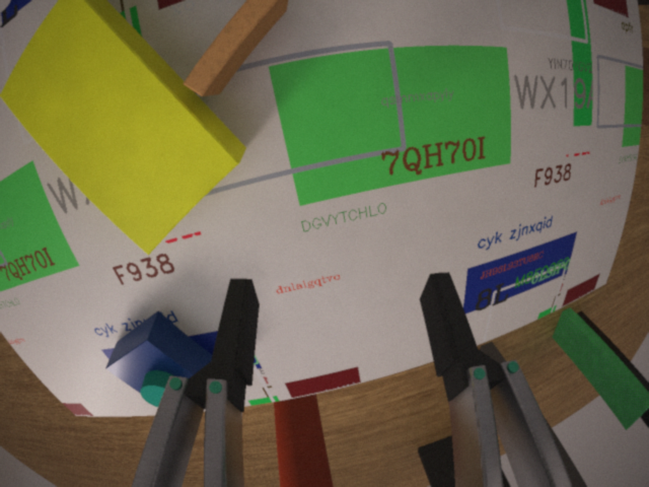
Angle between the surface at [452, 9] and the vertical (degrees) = 90
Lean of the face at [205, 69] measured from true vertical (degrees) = 90
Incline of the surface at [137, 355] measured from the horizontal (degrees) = 1
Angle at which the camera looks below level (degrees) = 60
